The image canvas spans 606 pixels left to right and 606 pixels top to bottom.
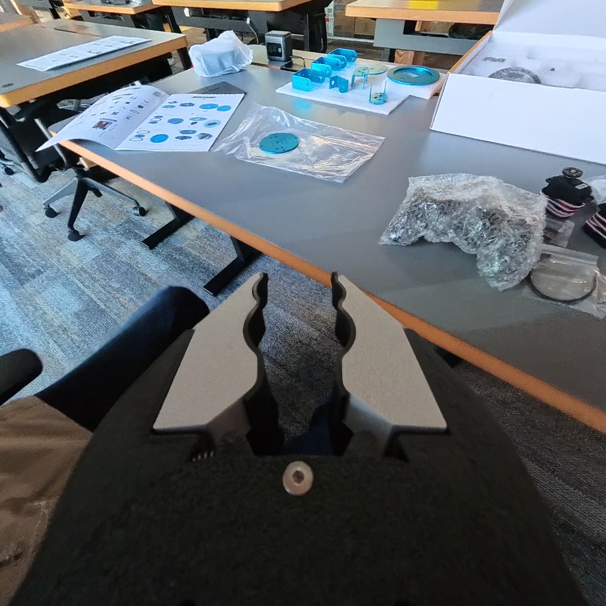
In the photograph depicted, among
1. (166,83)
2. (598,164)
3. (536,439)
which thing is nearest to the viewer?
(598,164)

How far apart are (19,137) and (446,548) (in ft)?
6.319

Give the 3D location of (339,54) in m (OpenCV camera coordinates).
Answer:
(0.107, -0.730, 0.747)

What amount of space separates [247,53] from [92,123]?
1.618 ft

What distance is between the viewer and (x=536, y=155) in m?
0.431

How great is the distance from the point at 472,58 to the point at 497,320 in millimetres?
561

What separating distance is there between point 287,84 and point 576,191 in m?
0.703

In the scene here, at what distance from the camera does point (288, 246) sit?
35.1 centimetres

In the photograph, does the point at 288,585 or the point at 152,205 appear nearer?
the point at 288,585

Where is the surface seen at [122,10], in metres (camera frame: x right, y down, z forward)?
(-1.438, -2.330, 2.023)

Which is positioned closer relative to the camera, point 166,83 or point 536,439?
point 166,83

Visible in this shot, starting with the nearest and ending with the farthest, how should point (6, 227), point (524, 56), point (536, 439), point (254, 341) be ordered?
point (254, 341), point (524, 56), point (536, 439), point (6, 227)

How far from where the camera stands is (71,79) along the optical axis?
0.887 metres

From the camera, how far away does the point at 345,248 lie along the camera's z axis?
34.2 cm

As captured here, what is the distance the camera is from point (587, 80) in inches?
17.09

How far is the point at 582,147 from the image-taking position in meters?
0.403

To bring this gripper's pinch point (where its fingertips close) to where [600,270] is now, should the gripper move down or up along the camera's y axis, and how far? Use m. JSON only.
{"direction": "up", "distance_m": 0.022}

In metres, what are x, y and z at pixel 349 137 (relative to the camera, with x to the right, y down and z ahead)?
(0.092, -0.328, 0.505)

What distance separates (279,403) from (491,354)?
33.00 inches

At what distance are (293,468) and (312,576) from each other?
0.62 inches

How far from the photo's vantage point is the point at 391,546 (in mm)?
41

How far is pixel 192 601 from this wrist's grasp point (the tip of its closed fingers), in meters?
0.130

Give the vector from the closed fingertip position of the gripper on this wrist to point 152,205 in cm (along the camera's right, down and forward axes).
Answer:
(-102.1, -64.3, 157.2)

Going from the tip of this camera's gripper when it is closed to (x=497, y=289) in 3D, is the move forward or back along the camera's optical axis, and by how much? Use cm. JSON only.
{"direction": "forward", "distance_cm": 13.7}

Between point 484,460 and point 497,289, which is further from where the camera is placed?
point 497,289

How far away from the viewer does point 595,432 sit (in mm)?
840

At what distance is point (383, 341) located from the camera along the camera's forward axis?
88 millimetres
